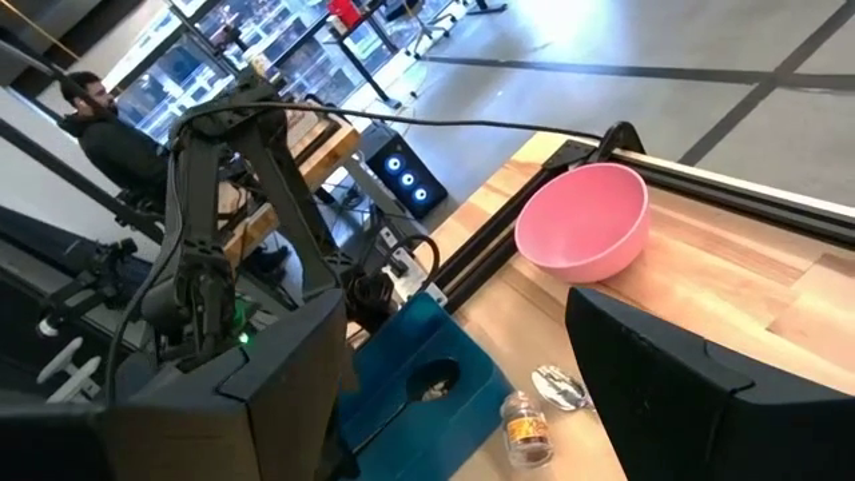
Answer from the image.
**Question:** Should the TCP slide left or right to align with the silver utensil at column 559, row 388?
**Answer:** right

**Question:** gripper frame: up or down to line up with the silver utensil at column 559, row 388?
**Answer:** down

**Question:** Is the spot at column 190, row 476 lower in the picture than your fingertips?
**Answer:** yes

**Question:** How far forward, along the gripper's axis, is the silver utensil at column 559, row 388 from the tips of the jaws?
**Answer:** 24.2cm

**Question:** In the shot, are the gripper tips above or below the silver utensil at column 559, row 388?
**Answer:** above

